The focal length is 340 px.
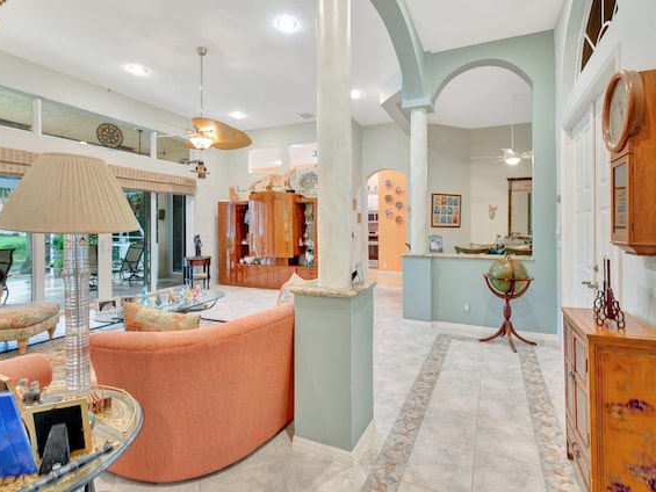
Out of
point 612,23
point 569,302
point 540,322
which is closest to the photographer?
point 612,23

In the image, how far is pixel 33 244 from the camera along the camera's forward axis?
202 inches

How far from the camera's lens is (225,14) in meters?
3.74

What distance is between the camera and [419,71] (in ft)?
13.5

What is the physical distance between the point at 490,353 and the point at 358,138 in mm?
5390

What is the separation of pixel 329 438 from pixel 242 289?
5.76 m

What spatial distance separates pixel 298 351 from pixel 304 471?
0.61 m

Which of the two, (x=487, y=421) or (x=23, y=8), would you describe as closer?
(x=487, y=421)

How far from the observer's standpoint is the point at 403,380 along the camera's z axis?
2.88 m

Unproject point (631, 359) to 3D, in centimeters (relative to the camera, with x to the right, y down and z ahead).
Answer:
(120, 45, 131)

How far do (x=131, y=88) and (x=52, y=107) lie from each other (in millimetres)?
1135

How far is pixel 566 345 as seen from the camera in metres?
1.81

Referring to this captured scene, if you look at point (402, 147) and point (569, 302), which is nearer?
point (569, 302)

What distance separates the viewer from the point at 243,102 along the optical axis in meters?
6.34

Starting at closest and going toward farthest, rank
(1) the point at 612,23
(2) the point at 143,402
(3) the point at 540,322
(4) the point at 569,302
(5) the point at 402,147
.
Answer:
(2) the point at 143,402
(1) the point at 612,23
(4) the point at 569,302
(3) the point at 540,322
(5) the point at 402,147

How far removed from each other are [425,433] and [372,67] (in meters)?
4.68

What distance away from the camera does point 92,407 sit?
1268 millimetres

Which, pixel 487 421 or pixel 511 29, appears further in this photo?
pixel 511 29

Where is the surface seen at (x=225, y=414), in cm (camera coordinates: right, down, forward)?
(-53, 88, 179)

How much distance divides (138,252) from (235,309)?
8.84 ft

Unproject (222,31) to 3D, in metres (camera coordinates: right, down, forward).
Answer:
(-1.24, -2.53, 4.08)

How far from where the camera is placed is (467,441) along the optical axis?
2.02 meters

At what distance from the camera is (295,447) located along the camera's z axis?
198 cm
